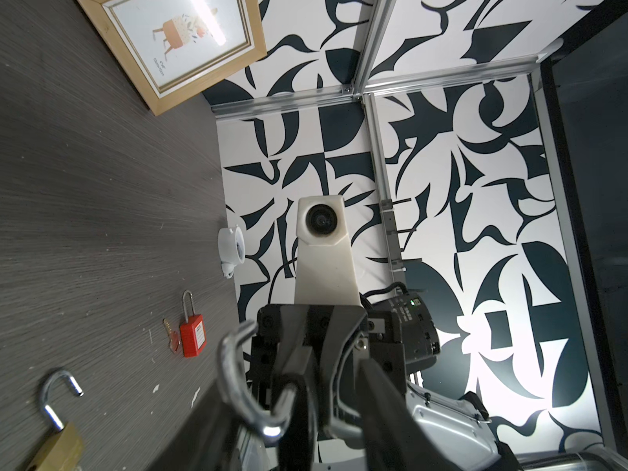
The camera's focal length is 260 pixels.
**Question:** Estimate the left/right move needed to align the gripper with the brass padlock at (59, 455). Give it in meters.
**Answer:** left by 0.163 m

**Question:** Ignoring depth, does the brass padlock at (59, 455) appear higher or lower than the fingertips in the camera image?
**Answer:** lower

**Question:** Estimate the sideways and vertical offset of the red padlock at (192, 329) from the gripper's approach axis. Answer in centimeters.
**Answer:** left by 14.9 cm, then down by 21.0 cm

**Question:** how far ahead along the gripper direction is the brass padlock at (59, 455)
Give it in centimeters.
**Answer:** 3.7 cm

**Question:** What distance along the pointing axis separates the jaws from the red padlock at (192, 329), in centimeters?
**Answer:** 21.9 cm

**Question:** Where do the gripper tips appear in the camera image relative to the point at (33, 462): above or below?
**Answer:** above

